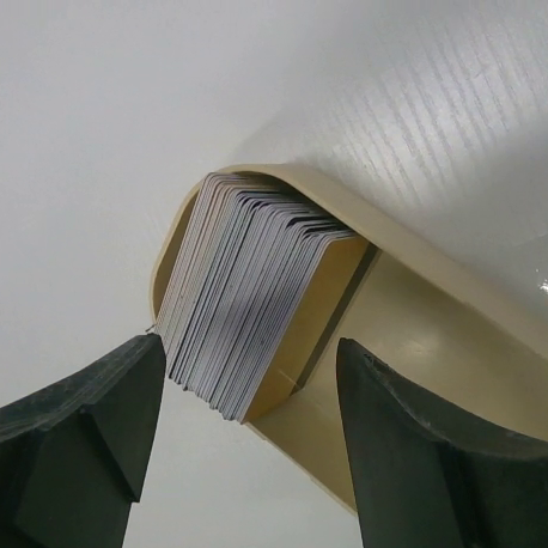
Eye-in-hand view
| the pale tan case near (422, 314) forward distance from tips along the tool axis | 3.9 centimeters. |
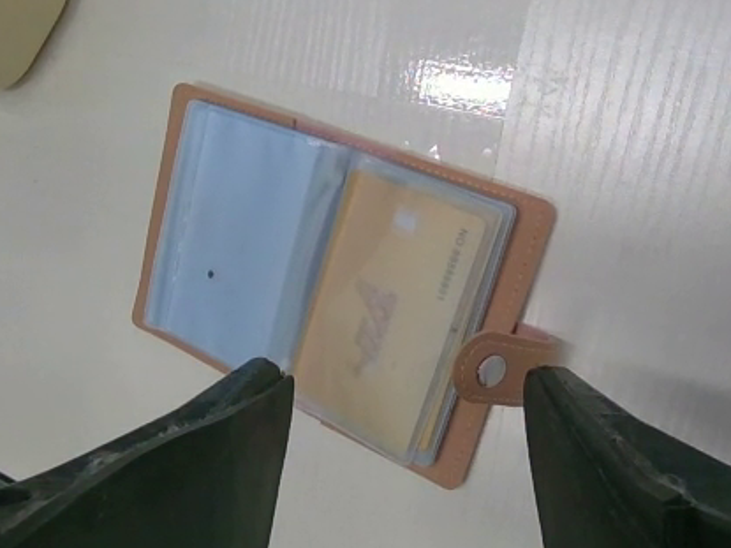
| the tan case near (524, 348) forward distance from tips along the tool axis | 3.6 centimeters. |
